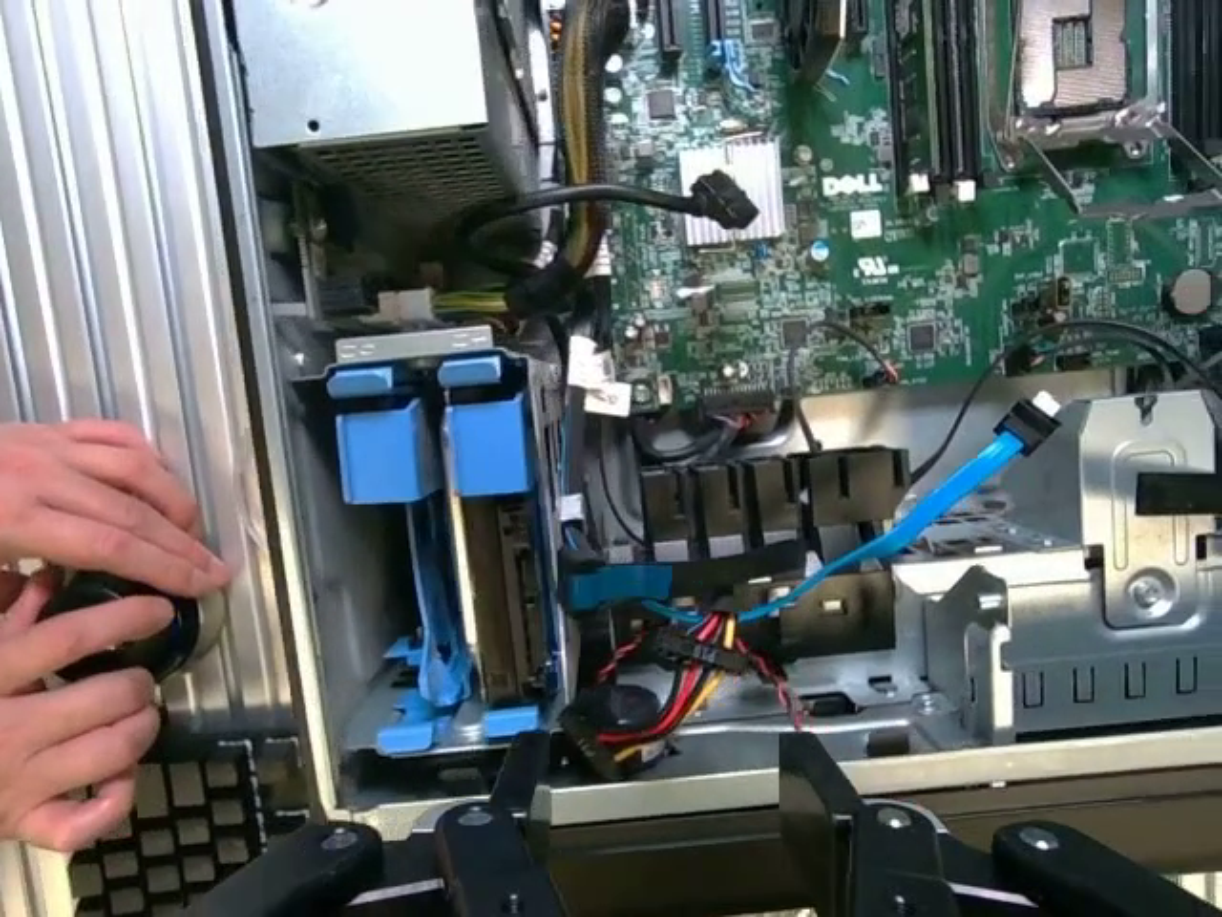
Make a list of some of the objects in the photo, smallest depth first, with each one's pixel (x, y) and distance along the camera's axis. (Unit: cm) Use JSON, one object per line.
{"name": "open computer chassis", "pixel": [1066, 608], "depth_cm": 27.7}
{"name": "black power connector", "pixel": [716, 195], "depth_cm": 28.0}
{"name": "silver heatsink", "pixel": [755, 165], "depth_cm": 33.0}
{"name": "green motherboard", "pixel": [938, 283], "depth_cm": 34.5}

